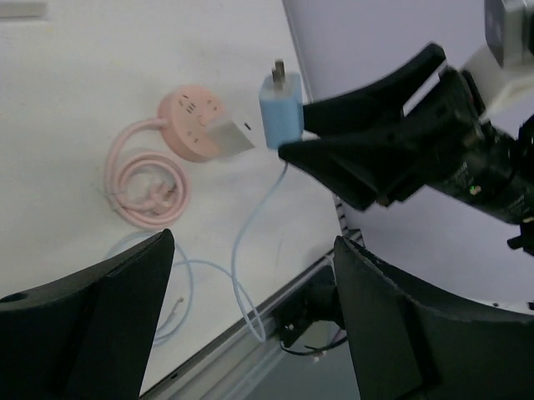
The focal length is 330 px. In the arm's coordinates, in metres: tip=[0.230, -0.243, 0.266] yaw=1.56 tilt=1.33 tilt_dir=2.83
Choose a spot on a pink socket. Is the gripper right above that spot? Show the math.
Pink socket: at (189, 107)
Spot straight below the gripper: (52, 270)
Gap right in the image ≈ 0.109 m
Gap up in the image ≈ 0.219 m
Image right, in the arm's axes = (cos(yaw), sin(yaw)) = (cos(1.56), sin(1.56)) = (0.011, 1.000)
Image up, in the arm's axes = (-sin(yaw), cos(yaw)) = (-1.000, 0.011)
Move = gap right · image right + gap up · image up = 0.109 · (0.011, 1.000) + 0.219 · (-1.000, 0.011) = (-0.218, 0.111) m
New position = tip + move = (0.230, -0.243) + (-0.218, 0.111) = (0.012, -0.132) m
Distance to move = √((-0.218)² + 0.111²) = 0.245 m
Lined up (within 0.02 m)? 0.245 ≥ 0.02, so no
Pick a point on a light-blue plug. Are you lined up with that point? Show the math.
Light-blue plug: at (280, 92)
Spot straight below the gripper: (52, 270)
Gap right in the image ≈ 0.043 m
Gap up in the image ≈ 0.113 m
Image right, in the arm's axes = (cos(yaw), sin(yaw)) = (cos(1.56), sin(1.56)) = (0.011, 1.000)
Image up, in the arm's axes = (-sin(yaw), cos(yaw)) = (-1.000, 0.011)
Move = gap right · image right + gap up · image up = 0.043 · (0.011, 1.000) + 0.113 · (-1.000, 0.011) = (-0.113, 0.044) m
New position = tip + move = (0.230, -0.243) + (-0.113, 0.044) = (0.117, -0.199) m
Distance to move = √((-0.113)² + 0.044²) = 0.121 m
Lined up (within 0.02 m)? 0.121 ≥ 0.02, so no
